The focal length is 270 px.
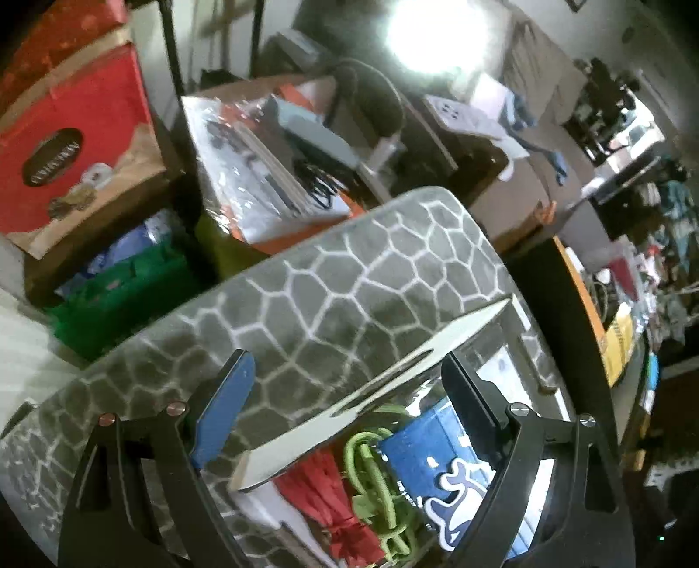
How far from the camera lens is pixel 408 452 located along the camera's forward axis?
0.107 meters

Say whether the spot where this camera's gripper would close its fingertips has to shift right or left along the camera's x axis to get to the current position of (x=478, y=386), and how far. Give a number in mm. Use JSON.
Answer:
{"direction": "right", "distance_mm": 46}

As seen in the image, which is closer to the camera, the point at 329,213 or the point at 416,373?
the point at 416,373

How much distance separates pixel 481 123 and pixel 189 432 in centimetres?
51.9

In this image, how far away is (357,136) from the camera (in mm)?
470

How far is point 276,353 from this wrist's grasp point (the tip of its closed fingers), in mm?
50

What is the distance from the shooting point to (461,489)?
4.03 inches

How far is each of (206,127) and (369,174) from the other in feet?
0.990

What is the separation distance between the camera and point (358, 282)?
18.6 cm

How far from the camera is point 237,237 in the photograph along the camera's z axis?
1.018 ft

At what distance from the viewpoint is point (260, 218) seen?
348mm

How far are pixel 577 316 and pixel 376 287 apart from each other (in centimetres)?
20.7

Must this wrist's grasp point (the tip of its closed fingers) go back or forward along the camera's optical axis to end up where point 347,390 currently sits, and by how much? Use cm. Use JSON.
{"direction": "forward", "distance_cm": 2.9}

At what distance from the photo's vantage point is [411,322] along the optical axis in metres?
0.187

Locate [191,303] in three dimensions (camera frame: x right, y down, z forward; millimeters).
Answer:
(-97, 13, 149)

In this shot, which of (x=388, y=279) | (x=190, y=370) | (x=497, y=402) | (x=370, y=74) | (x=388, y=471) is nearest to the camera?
(x=497, y=402)

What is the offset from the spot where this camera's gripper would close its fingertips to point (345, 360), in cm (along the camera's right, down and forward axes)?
(-0.1, 1.5, 3.5)

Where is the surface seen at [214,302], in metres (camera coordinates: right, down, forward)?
(-0.083, 0.013, 0.153)

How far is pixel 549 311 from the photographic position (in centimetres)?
22.0

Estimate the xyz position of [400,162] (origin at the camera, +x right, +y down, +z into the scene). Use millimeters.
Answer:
(94, -211, 437)

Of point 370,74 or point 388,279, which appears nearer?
point 388,279

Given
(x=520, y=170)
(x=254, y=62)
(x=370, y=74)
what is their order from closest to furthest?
1. (x=370, y=74)
2. (x=254, y=62)
3. (x=520, y=170)

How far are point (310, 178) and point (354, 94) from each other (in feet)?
0.870

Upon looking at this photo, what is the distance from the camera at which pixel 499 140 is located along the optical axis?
1.240ft

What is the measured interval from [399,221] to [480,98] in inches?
28.73

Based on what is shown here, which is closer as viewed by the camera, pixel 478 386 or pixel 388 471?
pixel 478 386

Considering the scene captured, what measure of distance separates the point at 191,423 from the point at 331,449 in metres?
0.082
